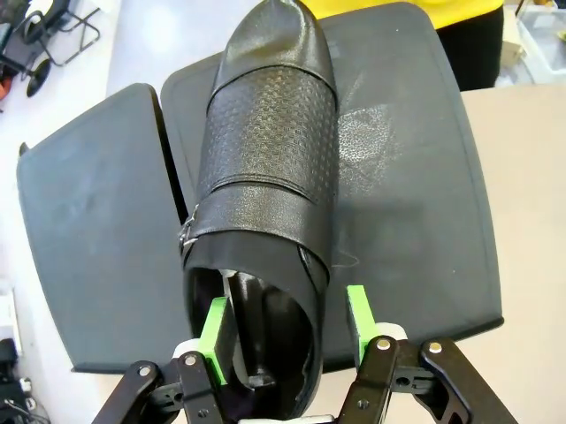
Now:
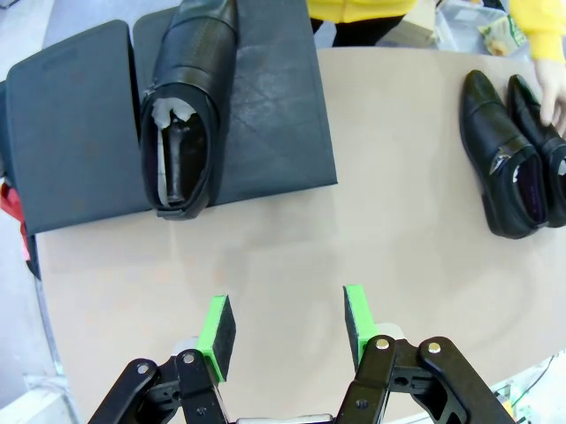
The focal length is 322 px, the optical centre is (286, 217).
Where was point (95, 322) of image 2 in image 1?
out of view
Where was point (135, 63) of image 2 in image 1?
[173, 151]
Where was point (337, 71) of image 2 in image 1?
[474, 128]
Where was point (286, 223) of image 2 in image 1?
hidden
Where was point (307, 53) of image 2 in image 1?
[453, 116]
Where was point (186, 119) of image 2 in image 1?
hidden
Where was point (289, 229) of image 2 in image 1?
hidden
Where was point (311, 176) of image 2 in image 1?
[466, 317]
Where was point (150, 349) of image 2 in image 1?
out of view
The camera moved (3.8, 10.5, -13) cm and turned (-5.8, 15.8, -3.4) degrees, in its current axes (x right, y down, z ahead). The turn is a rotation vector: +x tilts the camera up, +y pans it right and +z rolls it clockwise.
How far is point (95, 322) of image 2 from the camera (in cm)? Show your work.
Same point in image 1: out of view, so can't triangulate
Depth ≈ 41.4 cm
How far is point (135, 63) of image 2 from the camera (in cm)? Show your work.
Same point in image 1: (173, 151)
Lens distortion: too large to triangulate
Depth ≈ 32.3 cm
